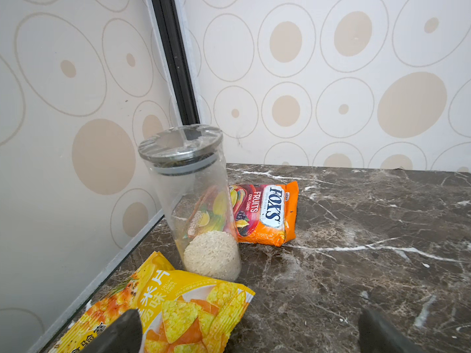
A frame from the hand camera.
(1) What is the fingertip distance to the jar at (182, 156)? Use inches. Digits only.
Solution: 4.4
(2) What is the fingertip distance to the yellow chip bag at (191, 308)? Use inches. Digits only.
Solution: 4.3
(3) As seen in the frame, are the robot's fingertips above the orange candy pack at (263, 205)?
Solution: no
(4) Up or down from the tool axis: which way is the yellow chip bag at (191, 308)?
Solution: down
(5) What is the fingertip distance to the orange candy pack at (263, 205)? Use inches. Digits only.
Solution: 8.6
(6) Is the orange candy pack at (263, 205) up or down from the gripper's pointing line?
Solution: down
